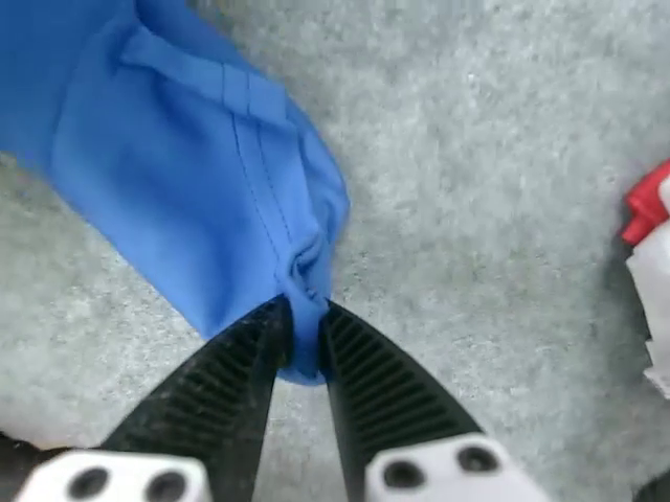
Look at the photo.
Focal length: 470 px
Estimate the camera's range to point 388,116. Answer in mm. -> approx. 147 millimetres
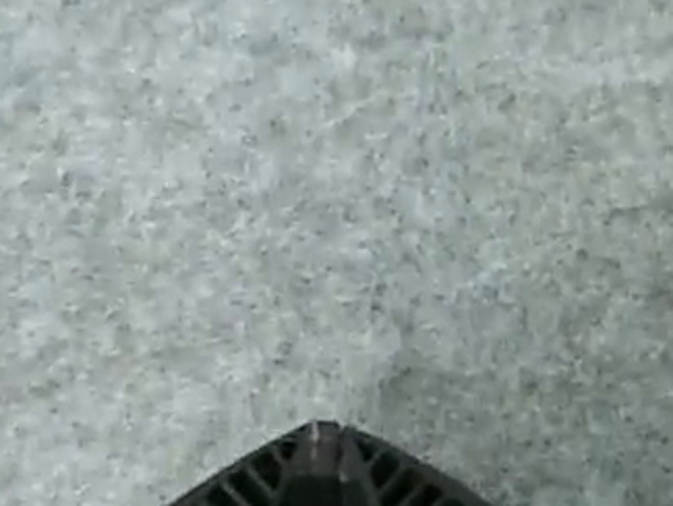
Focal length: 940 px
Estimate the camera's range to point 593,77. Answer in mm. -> approx. 138 millimetres
